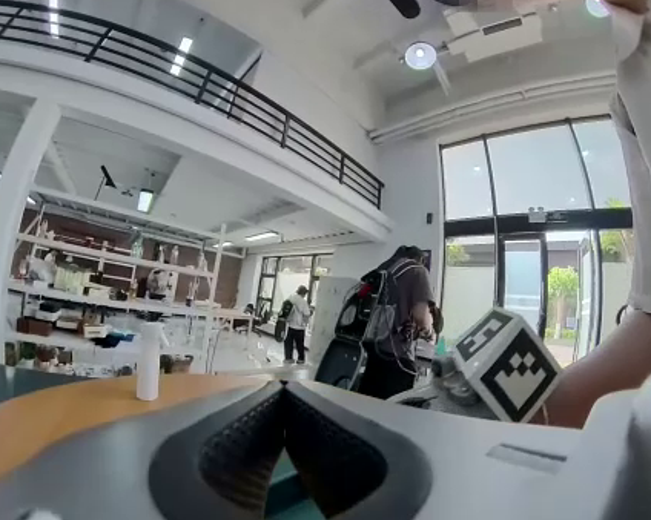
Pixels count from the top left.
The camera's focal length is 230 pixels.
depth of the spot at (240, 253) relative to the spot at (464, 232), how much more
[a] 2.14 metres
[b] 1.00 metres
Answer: a
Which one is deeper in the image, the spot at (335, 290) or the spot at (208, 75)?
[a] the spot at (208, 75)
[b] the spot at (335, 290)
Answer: b
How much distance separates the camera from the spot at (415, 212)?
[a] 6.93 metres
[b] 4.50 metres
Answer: b
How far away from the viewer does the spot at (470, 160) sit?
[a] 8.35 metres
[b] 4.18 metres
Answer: b
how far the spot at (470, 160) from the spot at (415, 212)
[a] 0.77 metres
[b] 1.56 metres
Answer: b
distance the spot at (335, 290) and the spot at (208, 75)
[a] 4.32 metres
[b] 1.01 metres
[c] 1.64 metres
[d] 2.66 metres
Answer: a
